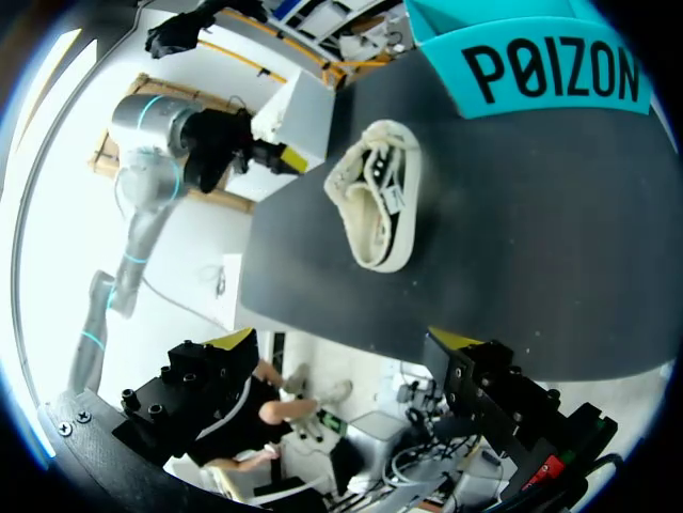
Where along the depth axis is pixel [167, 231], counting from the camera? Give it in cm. about 115 centimeters
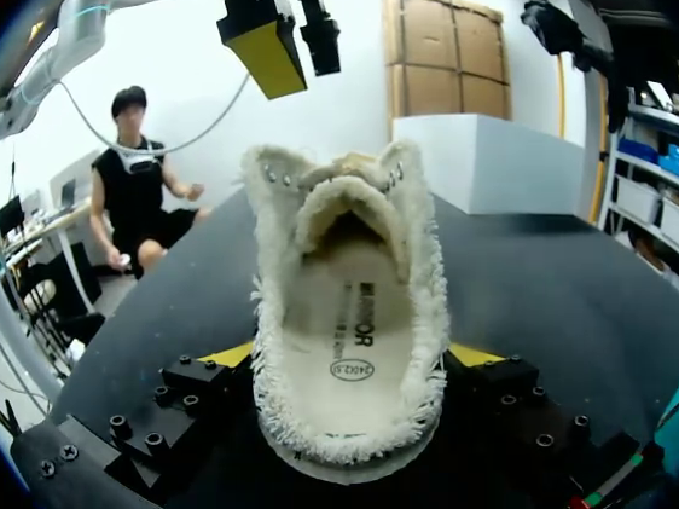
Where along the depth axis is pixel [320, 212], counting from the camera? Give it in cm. about 12 centimeters
